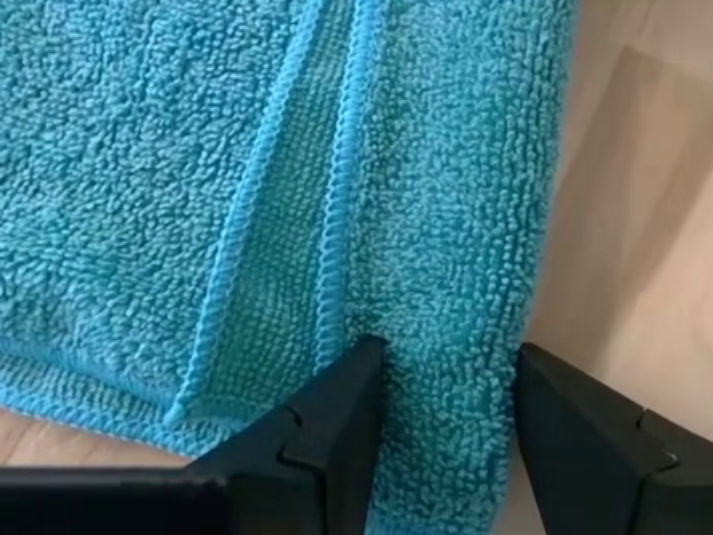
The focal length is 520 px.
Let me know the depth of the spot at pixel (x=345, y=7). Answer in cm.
11.7
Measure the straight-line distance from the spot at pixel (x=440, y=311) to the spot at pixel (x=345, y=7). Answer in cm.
7.0
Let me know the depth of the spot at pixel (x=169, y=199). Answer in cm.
11.9
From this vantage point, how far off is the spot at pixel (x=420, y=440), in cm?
10.3
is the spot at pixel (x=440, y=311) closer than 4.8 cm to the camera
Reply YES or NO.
NO
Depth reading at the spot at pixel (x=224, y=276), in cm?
11.4
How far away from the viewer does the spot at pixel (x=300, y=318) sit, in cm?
11.2
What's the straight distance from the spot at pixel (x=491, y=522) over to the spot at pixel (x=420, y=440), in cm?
2.2
